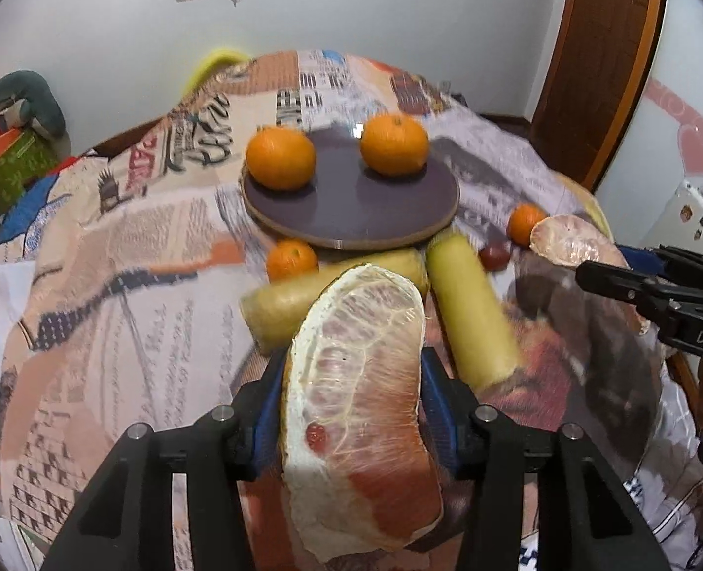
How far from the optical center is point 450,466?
67 mm

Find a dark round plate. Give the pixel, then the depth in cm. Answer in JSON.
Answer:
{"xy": [350, 202], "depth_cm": 25.1}

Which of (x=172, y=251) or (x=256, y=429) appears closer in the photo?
(x=256, y=429)

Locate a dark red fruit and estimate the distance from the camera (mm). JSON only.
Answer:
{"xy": [494, 255], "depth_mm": 205}

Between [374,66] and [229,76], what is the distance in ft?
1.068

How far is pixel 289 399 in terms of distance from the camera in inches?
3.69

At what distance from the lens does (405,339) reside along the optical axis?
0.114 meters

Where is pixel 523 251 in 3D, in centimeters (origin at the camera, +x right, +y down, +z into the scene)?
(14.6, -2.8, 22.7)

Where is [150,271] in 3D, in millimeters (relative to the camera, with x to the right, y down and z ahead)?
(-148, -9, 188)

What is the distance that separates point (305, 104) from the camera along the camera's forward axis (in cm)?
45.0

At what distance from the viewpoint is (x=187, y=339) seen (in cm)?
16.1

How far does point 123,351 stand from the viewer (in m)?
0.147

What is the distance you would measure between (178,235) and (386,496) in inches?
9.08

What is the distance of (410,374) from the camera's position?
0.106 m

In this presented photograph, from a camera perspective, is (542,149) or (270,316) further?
(542,149)

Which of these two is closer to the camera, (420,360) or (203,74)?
(420,360)

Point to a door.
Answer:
[597,59]

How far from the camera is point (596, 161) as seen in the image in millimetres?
932

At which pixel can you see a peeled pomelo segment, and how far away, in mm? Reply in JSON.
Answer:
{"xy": [360, 380], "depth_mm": 99}

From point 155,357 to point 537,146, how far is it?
253.9cm

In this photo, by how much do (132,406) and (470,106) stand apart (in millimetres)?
2222
